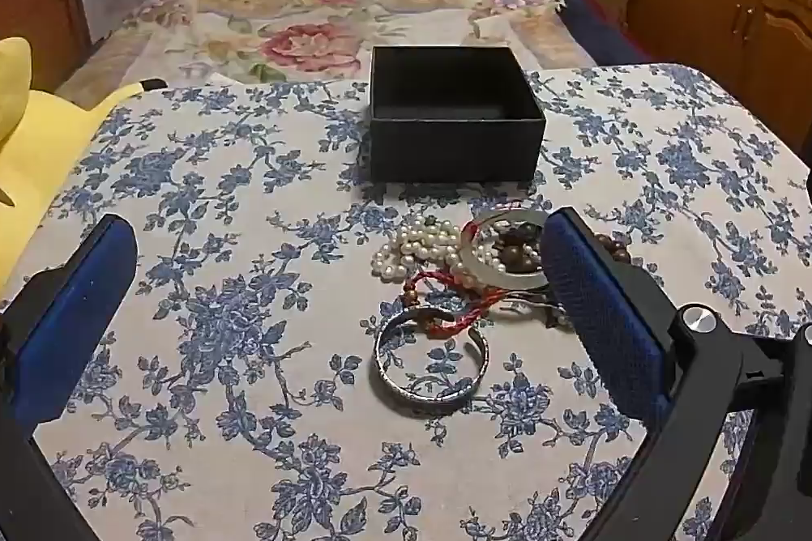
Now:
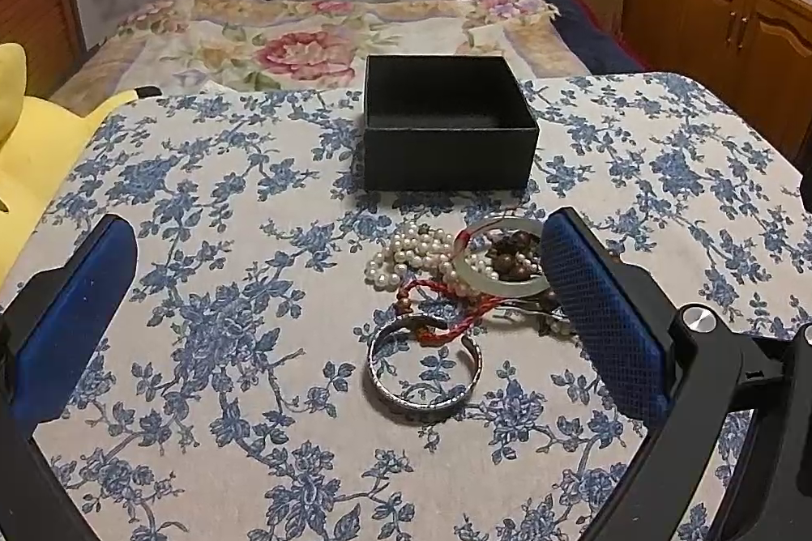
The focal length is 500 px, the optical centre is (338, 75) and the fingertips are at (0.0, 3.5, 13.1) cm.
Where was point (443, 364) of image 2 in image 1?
[450, 357]
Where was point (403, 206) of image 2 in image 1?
[409, 198]
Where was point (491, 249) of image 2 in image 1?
[498, 241]
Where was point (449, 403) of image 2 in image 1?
[456, 396]
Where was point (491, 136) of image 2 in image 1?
[498, 127]
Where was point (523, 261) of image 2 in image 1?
[530, 252]
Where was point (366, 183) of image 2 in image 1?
[372, 175]
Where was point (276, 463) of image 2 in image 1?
[283, 457]
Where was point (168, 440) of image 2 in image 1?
[174, 433]
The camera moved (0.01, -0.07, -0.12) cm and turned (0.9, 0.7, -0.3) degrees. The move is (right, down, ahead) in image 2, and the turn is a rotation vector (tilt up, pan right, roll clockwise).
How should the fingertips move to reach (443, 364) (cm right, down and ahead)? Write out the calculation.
Same point in image 1: (450, 357)
Lens distortion: too large to triangulate
Depth by eye ~ 23.6 cm
Right of the camera ~ 5.8 cm
Down from the camera ~ 15.8 cm
From the fingertips = (right, down, depth) - fingertips = (5.8, 15.8, 23.6) - (0.0, 3.5, 13.1) = (5.8, 12.3, 10.5) cm
Between the fingers? no
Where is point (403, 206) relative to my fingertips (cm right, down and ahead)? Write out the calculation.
Same point in image 1: (409, 198)
Lens distortion: small
Corrected for the turn = (409, 198) rotated by (-0.9, -0.7, 0.3) degrees = (402, 207)
Parallax in x = 402 - 403 = -1 px, too small to triangulate
Depth by eye ~ 35.9 cm
Right of the camera ~ 4.8 cm
Down from the camera ~ 9.7 cm
From the fingertips = (right, down, depth) - fingertips = (4.8, 9.7, 35.9) - (0.0, 3.5, 13.1) = (4.8, 6.2, 22.8) cm
Between the fingers? no
